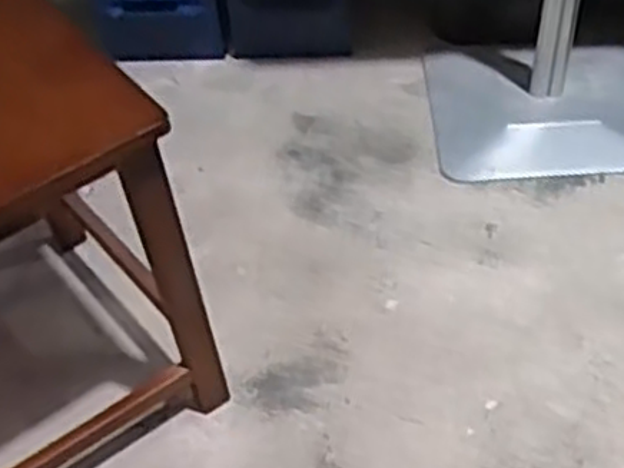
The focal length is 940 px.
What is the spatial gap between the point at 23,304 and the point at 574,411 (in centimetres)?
70.2

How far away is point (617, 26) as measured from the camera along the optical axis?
170.8 centimetres

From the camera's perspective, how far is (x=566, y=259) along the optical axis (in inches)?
47.86

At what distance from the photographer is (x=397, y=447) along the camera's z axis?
3.400 ft

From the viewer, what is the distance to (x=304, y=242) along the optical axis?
49.83 inches

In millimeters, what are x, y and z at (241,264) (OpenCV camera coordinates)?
(-88, 43, 1246)

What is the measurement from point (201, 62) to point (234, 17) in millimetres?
108

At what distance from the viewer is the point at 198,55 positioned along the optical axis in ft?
5.09

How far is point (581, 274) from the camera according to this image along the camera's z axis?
1.20 meters

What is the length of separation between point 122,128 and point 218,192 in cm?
51.7

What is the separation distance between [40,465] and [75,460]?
3.8cm

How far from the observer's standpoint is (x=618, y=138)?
1340mm

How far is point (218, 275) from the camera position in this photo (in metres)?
1.23

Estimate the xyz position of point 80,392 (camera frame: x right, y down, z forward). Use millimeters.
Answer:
(-273, 194, 1146)

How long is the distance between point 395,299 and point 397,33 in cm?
50.3

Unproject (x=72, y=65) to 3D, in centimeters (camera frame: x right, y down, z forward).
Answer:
(-20.3, -14.1, 85.6)

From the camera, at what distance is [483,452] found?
102.9cm
